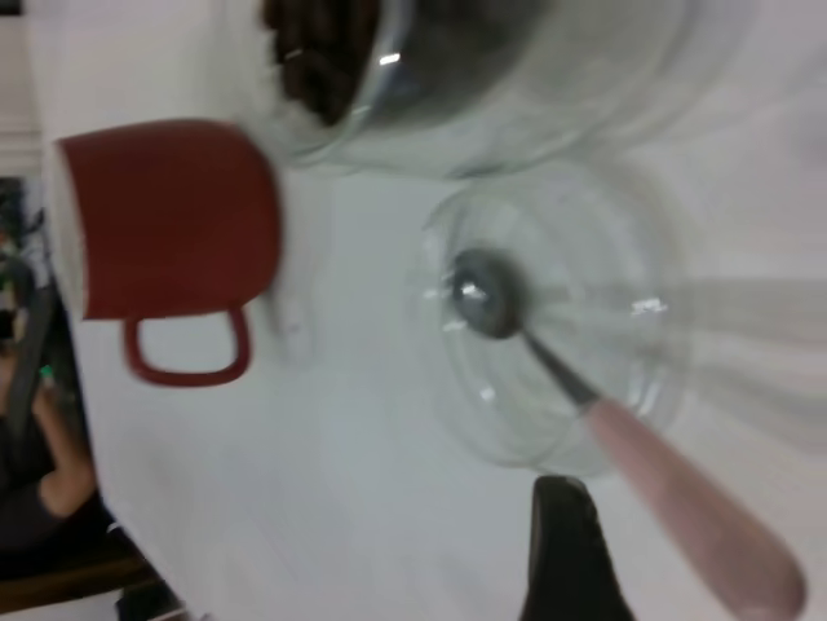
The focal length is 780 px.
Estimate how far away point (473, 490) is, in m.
0.267
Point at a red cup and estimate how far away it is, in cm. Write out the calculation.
Pixel: (168, 214)
Edges: (165, 122), (165, 384)
Apparent size = 384 − 122 = 262 px
Physical size ≈ 11.8 cm
Depth = focal length × physical size / apparent size = 780 × 11.8 / 262 = 35.1 cm
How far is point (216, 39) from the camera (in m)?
0.396
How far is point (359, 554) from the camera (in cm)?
35.4
